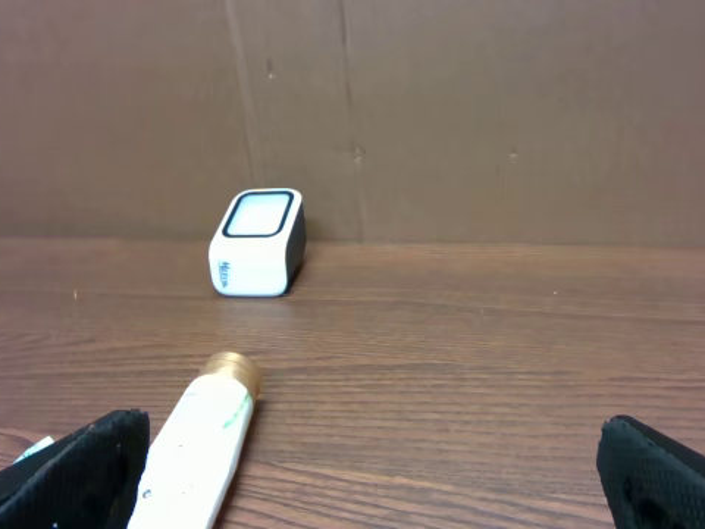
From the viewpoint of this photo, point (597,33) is 19.3in away.
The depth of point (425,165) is 23.8in.
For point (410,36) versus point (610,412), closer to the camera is point (610,412).
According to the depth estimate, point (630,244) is 22.7in from the camera.
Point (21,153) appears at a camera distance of 30.3in.
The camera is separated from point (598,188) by 22.0in.
